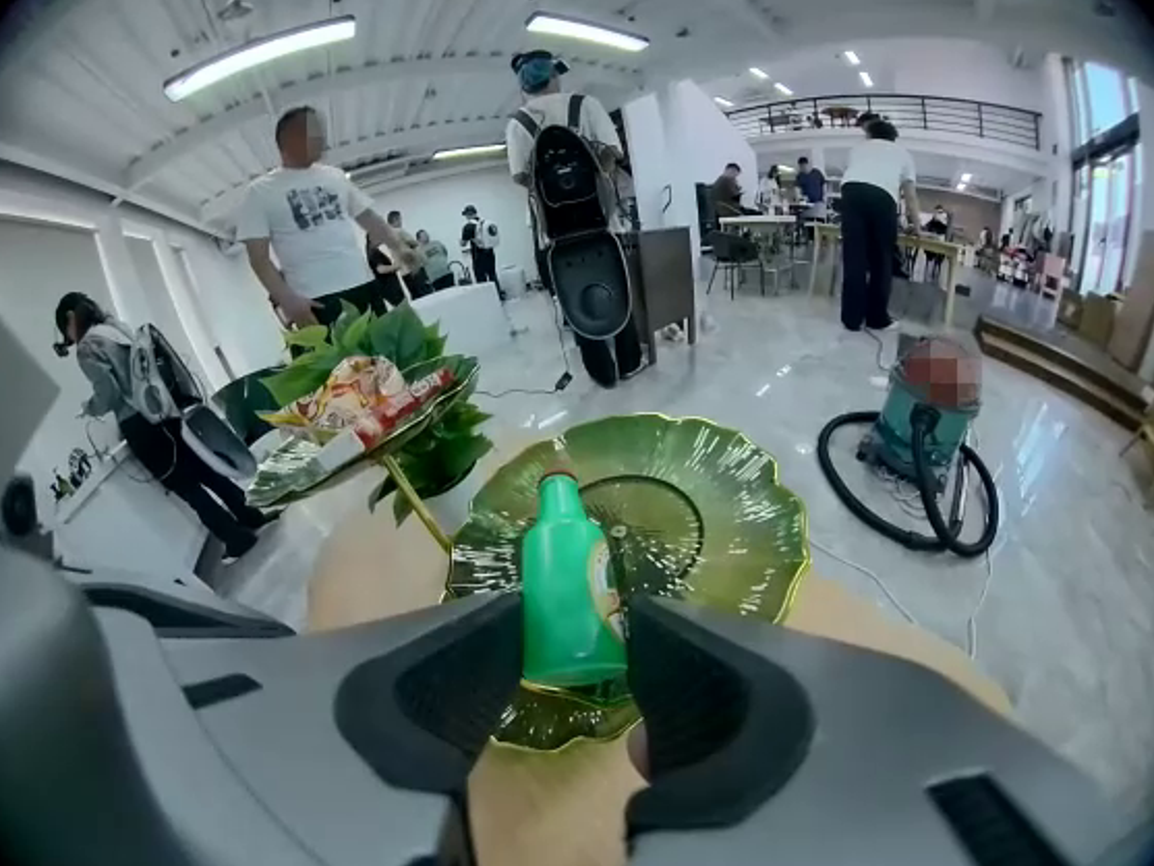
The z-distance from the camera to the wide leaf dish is 15.9 cm.
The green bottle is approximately 3.4 cm in width.
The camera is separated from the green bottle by 10.9 cm.
